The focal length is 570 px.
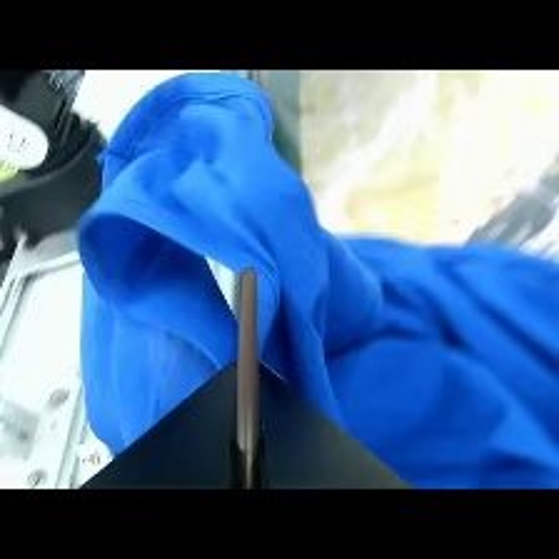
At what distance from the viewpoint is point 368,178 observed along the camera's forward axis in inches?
23.08

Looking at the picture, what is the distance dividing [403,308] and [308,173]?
0.29 m

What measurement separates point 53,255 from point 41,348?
0.432 feet

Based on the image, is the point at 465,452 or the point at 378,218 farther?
the point at 378,218

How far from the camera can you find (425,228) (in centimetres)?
50.2

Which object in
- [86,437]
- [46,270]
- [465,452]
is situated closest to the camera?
[465,452]

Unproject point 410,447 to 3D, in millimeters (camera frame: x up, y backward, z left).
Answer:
(-84, -348, -102)

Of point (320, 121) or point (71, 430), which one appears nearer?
point (71, 430)

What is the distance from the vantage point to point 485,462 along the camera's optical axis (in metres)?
0.33

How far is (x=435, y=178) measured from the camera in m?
0.54

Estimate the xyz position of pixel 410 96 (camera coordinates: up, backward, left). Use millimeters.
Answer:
(243, -651, -190)

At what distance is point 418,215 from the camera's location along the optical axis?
1.693ft

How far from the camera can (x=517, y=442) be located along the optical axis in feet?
1.05

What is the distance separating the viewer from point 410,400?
0.36m

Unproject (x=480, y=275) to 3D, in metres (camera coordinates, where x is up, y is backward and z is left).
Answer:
(0.023, -0.385, -0.160)

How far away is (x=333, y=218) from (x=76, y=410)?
0.986 ft

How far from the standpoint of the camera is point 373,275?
1.241 feet

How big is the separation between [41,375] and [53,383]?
0.03 m

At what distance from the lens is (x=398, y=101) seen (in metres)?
0.66

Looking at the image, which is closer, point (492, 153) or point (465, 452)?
point (465, 452)

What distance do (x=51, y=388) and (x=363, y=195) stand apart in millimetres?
355

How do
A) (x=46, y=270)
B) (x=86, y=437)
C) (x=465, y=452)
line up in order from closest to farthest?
(x=465, y=452), (x=86, y=437), (x=46, y=270)

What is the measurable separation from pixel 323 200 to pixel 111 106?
0.46 metres
